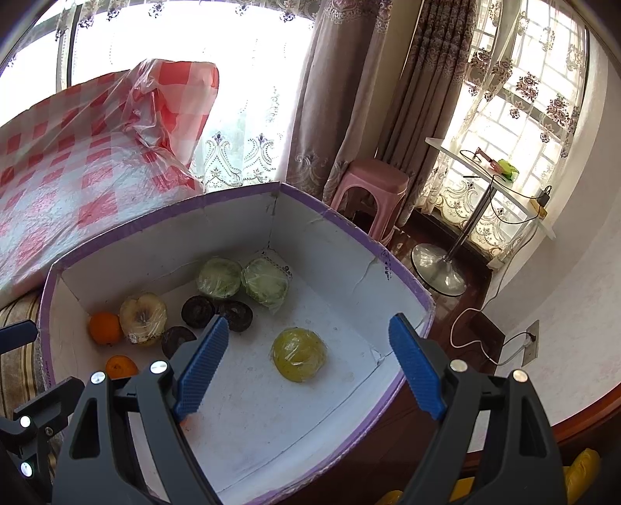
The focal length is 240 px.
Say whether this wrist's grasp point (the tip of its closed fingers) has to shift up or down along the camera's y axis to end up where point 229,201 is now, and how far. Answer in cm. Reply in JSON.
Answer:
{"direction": "up", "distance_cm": 10.0}

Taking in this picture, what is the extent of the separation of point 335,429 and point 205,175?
1.127m

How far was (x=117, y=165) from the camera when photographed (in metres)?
0.269

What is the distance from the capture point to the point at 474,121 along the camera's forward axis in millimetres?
1044

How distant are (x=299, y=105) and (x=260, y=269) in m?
0.894

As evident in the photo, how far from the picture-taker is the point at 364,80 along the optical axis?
28.48 inches

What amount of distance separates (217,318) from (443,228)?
171.1 cm

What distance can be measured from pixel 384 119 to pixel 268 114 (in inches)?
26.85

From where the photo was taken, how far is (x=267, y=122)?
96.0 centimetres

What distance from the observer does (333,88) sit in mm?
783

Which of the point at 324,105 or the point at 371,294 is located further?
the point at 324,105

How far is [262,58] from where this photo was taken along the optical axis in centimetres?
69.9

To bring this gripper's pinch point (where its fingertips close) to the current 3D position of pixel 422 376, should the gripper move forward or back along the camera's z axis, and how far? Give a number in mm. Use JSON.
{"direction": "back", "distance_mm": 57}

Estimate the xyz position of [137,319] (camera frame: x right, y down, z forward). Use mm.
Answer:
(-186, 69, 203)

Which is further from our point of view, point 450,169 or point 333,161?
point 450,169

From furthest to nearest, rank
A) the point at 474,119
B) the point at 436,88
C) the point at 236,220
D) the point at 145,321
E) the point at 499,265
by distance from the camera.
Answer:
the point at 499,265, the point at 474,119, the point at 436,88, the point at 236,220, the point at 145,321

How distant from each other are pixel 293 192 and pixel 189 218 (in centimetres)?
12.9

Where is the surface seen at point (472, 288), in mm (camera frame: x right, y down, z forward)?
(1063, 216, 1291)

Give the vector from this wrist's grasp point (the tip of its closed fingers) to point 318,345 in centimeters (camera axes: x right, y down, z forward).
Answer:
(0.8, 5.9, 11.4)

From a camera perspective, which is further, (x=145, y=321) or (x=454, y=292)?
(x=454, y=292)

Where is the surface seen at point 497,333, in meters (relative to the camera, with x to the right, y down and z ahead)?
(1.037, 0.431, 0.969)

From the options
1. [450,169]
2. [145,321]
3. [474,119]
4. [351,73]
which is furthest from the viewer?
[450,169]

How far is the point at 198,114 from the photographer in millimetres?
350

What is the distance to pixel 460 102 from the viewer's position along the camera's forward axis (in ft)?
3.197

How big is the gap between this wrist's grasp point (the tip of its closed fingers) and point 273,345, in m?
0.142

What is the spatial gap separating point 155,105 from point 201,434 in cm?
46.6

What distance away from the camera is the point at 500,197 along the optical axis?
1.171 m
